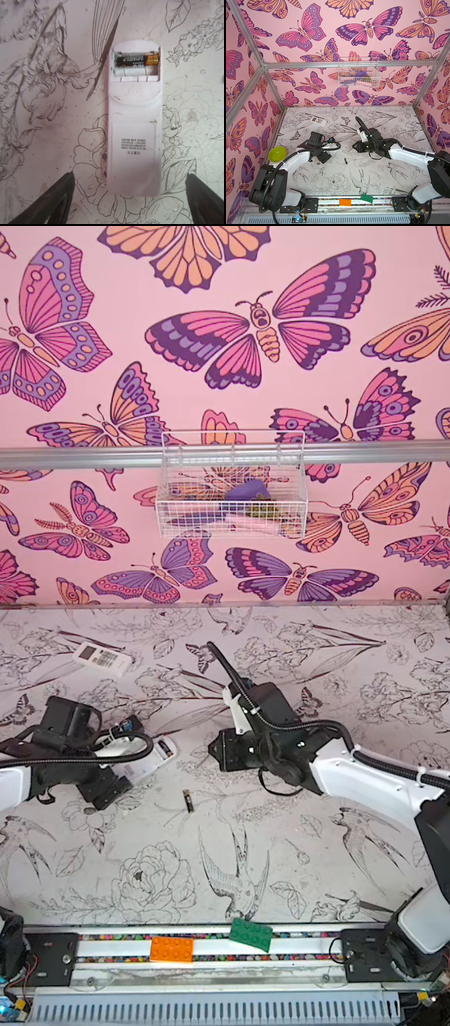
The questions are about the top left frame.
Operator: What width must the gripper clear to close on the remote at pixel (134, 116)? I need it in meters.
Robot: Roughly 0.05 m
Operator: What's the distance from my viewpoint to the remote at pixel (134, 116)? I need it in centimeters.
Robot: Roughly 13 cm
